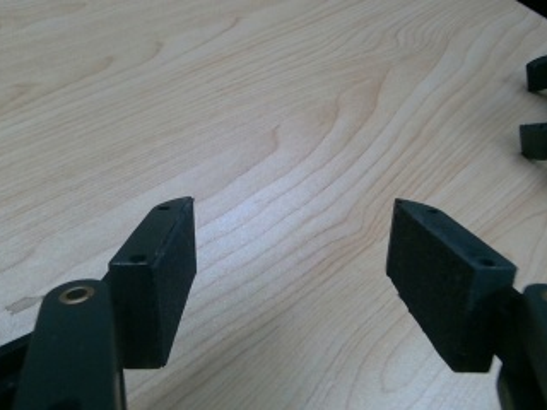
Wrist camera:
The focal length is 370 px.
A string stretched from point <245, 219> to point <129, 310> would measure 10.6 centimetres.
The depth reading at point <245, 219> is 17.5 centimetres.
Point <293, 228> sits 17.8 centimetres from the camera.
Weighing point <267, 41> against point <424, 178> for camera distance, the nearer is point <424, 178>.
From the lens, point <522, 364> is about 6.4 centimetres away.
